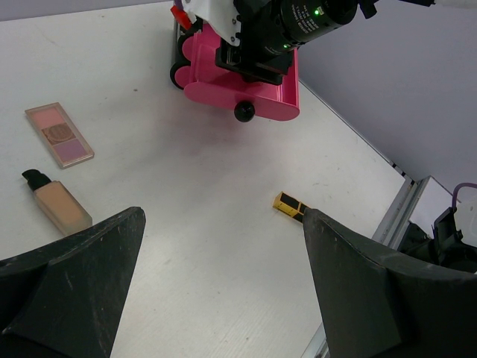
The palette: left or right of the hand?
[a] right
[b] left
[b]
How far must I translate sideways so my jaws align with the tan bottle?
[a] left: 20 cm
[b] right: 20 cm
[a]
